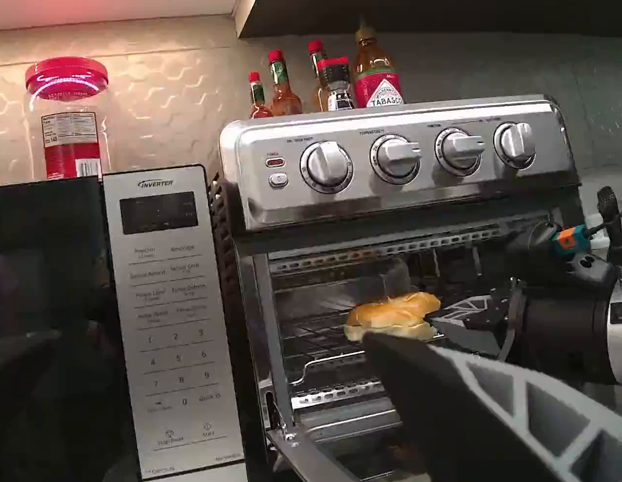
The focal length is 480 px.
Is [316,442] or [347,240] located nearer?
[316,442]

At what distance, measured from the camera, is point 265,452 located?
0.420m

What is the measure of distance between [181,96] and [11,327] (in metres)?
0.555

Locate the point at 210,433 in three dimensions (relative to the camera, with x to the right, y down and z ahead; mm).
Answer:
(-77, 156, 376)

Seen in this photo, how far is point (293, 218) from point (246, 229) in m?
0.045

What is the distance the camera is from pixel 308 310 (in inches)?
18.23

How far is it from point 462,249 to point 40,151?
1.753 ft

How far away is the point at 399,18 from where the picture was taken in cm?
86.4

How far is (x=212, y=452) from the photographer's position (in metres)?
0.375

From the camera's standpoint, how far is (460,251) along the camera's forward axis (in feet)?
1.709

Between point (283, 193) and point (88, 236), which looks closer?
point (88, 236)

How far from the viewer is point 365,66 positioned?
712 millimetres

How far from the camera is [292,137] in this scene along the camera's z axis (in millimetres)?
448

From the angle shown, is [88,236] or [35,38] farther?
[35,38]

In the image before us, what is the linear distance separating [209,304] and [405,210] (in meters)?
0.213

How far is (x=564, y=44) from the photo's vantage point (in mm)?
1077

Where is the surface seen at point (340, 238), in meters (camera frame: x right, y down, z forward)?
(0.030, -0.002, 0.469)

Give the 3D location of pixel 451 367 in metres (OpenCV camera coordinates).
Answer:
(0.026, 0.023, 0.090)

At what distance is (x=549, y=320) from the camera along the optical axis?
1.064 ft

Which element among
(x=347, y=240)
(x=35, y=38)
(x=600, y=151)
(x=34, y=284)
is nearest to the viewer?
(x=34, y=284)

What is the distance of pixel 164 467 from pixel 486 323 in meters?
0.270

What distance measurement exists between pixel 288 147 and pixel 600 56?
1.031m

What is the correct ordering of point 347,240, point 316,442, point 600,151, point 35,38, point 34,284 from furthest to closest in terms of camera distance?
point 600,151 > point 35,38 > point 347,240 > point 316,442 > point 34,284
